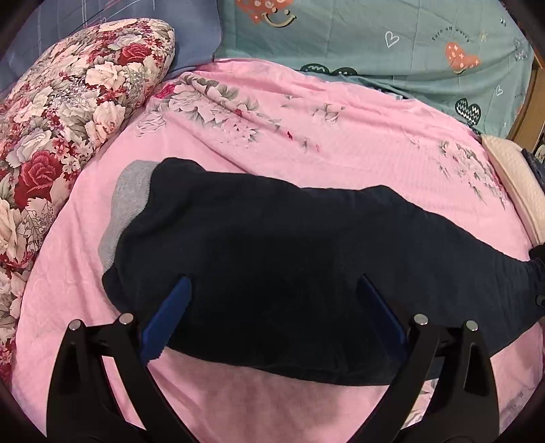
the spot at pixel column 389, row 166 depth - 10.0 in
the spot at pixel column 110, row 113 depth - 8.5 in
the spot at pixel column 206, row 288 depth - 4.4 in
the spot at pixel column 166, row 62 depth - 12.0 in
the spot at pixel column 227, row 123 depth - 10.6 in
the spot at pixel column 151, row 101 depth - 11.6 in
